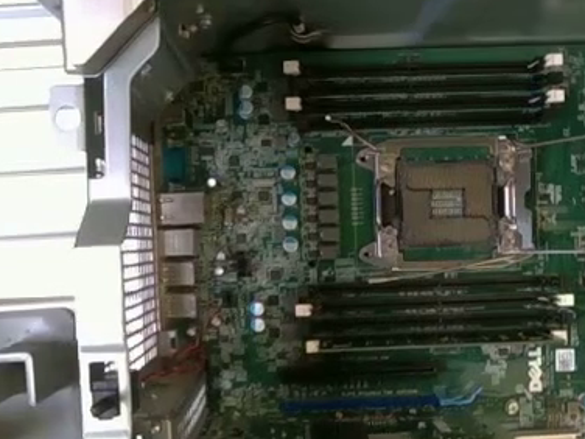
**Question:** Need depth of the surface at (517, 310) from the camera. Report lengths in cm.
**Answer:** I'd estimate 34.5 cm.

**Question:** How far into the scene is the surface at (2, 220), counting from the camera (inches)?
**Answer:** Maybe 14.8 in.

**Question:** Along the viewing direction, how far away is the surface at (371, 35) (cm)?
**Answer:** The depth is 34.8 cm.

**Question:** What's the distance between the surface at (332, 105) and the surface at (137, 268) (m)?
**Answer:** Straight line: 0.166 m.

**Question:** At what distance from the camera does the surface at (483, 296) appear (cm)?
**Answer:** About 34.9 cm.

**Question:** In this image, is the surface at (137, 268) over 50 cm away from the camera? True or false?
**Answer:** false

